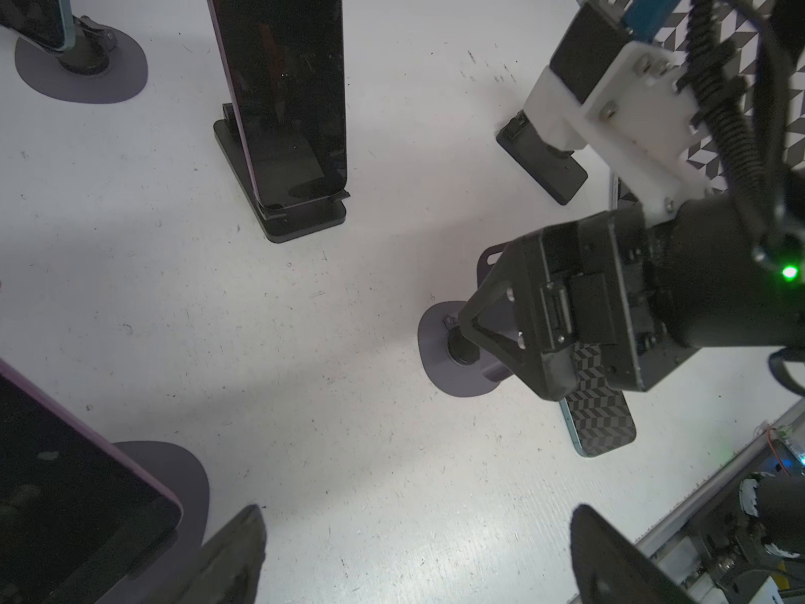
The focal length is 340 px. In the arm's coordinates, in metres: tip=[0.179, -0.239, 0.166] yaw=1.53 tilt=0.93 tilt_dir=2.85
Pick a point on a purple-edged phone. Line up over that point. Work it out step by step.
Purple-edged phone: at (29, 514)
Where the gripper would land: (334, 506)
Gap right in the picture ≈ -0.120 m
Gap up in the picture ≈ 0.002 m
Picture right, in the arm's axes = (cos(yaw), sin(yaw)) = (cos(1.53), sin(1.53)) = (0.041, 0.999)
Picture up, in the arm's axes = (-sin(yaw), cos(yaw)) = (-0.999, 0.041)
Move = gap right · picture right + gap up · picture up = -0.120 · (0.041, 0.999) + 0.002 · (-0.999, 0.041) = (-0.007, -0.120) m
New position = tip + move = (0.179, -0.239) + (-0.007, -0.120) = (0.172, -0.359) m
Length of the move = √((-0.007)² + (-0.120)²) = 0.120 m
Lined up to begin with (within 0.02 m)? 0.120 ≥ 0.02, so no
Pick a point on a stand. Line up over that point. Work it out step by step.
Stand: at (288, 223)
Where the gripper would land: (334, 506)
Gap right in the picture ≈ -0.056 m
Gap up in the picture ≈ 0.194 m
Picture right, in the arm's axes = (cos(yaw), sin(yaw)) = (cos(1.53), sin(1.53)) = (0.041, 0.999)
Picture up, in the arm's axes = (-sin(yaw), cos(yaw)) = (-0.999, 0.041)
Move = gap right · picture right + gap up · picture up = -0.056 · (0.041, 0.999) + 0.194 · (-0.999, 0.041) = (-0.196, -0.048) m
New position = tip + move = (0.179, -0.239) + (-0.196, -0.048) = (-0.017, -0.287) m
Length of the move = √((-0.196)² + (-0.048)²) = 0.202 m
Lined up to begin with (within 0.02 m)? 0.202 ≥ 0.02, so no
